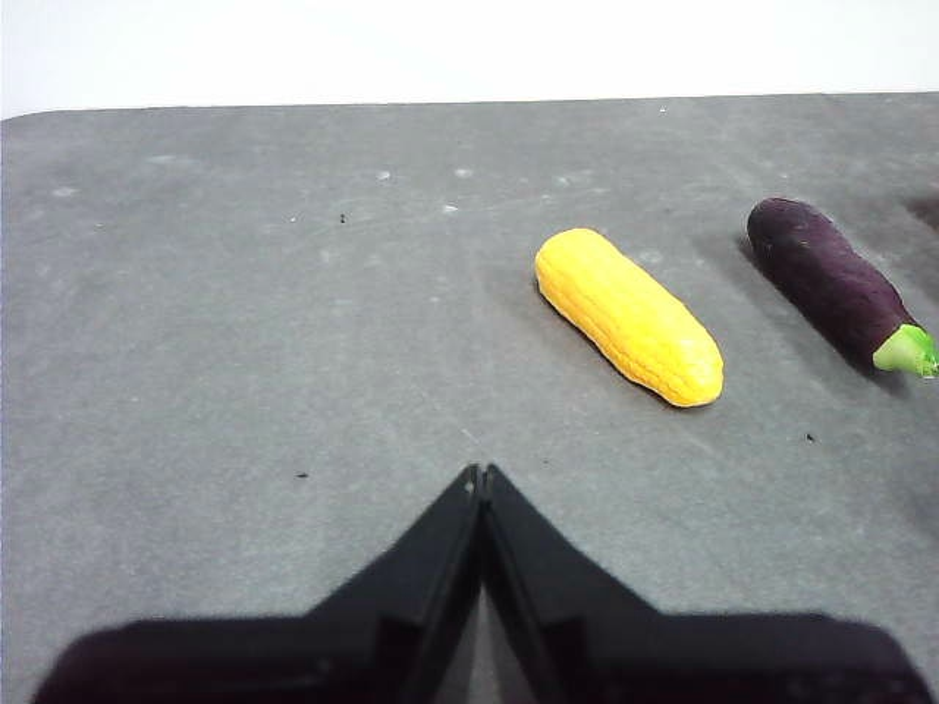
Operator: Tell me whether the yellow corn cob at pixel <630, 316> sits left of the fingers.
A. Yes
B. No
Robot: B. No
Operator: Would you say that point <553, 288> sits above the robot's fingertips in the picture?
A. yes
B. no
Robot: A. yes
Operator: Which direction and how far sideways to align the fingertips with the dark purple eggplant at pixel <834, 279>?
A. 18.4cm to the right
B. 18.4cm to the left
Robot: A. 18.4cm to the right
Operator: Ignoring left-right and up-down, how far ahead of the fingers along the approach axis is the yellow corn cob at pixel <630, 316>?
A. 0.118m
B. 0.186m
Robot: B. 0.186m
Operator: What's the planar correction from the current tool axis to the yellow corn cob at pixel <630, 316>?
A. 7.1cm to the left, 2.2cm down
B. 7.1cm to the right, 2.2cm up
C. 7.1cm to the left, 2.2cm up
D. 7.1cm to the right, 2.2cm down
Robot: D. 7.1cm to the right, 2.2cm down
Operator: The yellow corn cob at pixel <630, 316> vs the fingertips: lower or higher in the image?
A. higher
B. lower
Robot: A. higher
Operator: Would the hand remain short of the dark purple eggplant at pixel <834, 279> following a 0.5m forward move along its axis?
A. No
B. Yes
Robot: A. No
